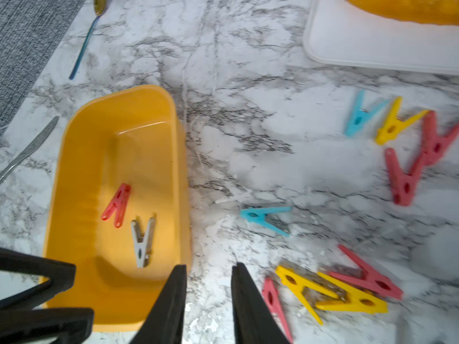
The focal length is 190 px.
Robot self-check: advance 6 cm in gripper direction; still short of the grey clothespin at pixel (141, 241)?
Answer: yes
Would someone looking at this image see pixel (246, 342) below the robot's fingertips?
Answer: Yes.
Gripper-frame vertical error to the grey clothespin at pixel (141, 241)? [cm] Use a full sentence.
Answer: The gripper's vertical error to the grey clothespin at pixel (141, 241), expressed in its own frame, is 10.3 cm down.
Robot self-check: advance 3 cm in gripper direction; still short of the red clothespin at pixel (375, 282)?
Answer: yes
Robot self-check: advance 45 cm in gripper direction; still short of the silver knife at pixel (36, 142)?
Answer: no
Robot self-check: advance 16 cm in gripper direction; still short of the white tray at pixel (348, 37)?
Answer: yes
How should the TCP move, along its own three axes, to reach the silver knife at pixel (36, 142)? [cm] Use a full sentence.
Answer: Measured from the fingertips in the gripper's own frame, the silver knife at pixel (36, 142) lies 33.0 cm to the left, 3.7 cm down and 28.2 cm forward.
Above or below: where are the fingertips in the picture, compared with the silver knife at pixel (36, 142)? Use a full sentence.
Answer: In the picture, the fingertips are below the silver knife at pixel (36, 142).
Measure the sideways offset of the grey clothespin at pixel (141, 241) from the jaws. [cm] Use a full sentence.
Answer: Measured left/right from the fingertips, the grey clothespin at pixel (141, 241) sits 8.7 cm to the left.
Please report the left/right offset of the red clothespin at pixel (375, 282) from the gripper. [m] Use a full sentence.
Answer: The lateral shift required before the jaws line up with the red clothespin at pixel (375, 282) is 0.150 m to the right.
